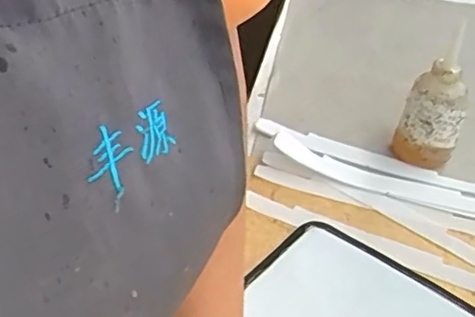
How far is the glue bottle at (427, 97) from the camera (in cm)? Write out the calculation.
Edge pixels: (464, 21), (412, 165)
True span: about 16.2 cm
Span in the image = sqrt((464 - 412)^2 + (165 - 21)^2) = 153 px
Focal length: about 600 px
Depth = focal length * true span / span in the image = 600 * 16.2 / 153 = 63.5 cm
